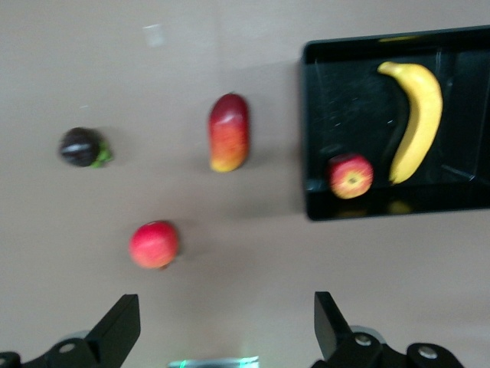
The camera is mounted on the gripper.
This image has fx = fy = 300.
(1) fingers -> the apple: lateral, vertical, depth?
a) 0.17 meters right / 0.05 meters down / 0.29 meters forward
b) 0.17 meters left / 0.05 meters up / 0.29 meters forward
c) 0.17 meters left / 0.05 meters down / 0.29 meters forward
d) 0.17 meters right / 0.05 meters up / 0.29 meters forward
Solution: d
(2) In the direction the gripper is pointing, how far off is the dark-red-and-yellow mango?
a) 0.29 meters
b) 0.41 meters
c) 0.57 meters
Solution: a
(3) how much the gripper must go left-right, up-down and front-back for touching the banana?
a) 0.27 meters left / 0.15 meters up / 0.31 meters forward
b) 0.27 meters right / 0.15 meters up / 0.31 meters forward
c) 0.27 meters left / 0.15 meters down / 0.31 meters forward
d) 0.27 meters right / 0.15 meters down / 0.31 meters forward
Solution: b
(4) In the wrist camera image, what side-to-side and up-down translation aligns the tool tip with the dark-red-and-yellow mango?
a) 0.02 meters left / 0.10 meters up
b) 0.02 meters left / 0.10 meters down
Solution: a
(5) How much does the wrist need to advance for the fingertips to be even with the bin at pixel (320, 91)?
a) 1.21 meters
b) 0.62 meters
c) 0.32 meters
Solution: c
(6) In the wrist camera's image, what's the vertical gap between the small dark purple fruit and the gripper's pointing direction?
a) 0.10 meters up
b) 0.10 meters down
Solution: a
(7) Horizontal and vertical move so the jaws point at the bin?
a) 0.13 meters left / 0.19 meters down
b) 0.13 meters right / 0.19 meters up
c) 0.13 meters right / 0.19 meters down
d) 0.13 meters left / 0.19 meters up
Solution: b
(8) Q: lateral offset of the plain red pomegranate from the end effector's fingertips.
a) 0.15 meters left
b) 0.15 meters right
Solution: a
